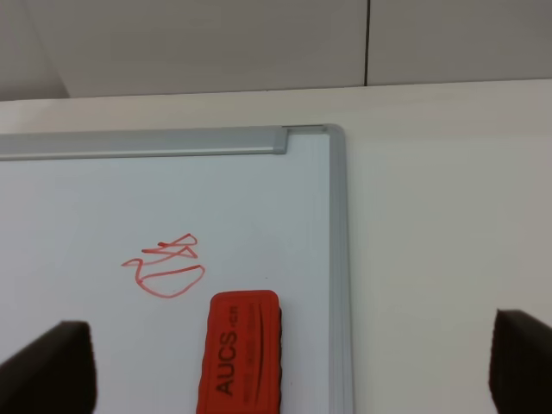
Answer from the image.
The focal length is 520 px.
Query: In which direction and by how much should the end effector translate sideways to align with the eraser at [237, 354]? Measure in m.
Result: 0.031 m left
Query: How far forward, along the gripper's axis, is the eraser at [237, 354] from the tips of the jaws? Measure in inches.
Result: 8.6 in
